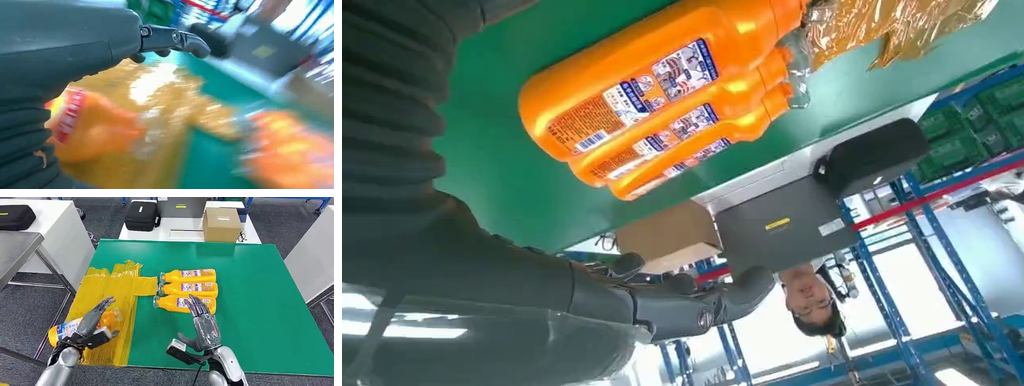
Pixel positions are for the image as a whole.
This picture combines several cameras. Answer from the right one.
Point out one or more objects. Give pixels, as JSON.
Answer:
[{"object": "person", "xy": [816, 301]}]

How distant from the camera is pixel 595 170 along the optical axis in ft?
1.308
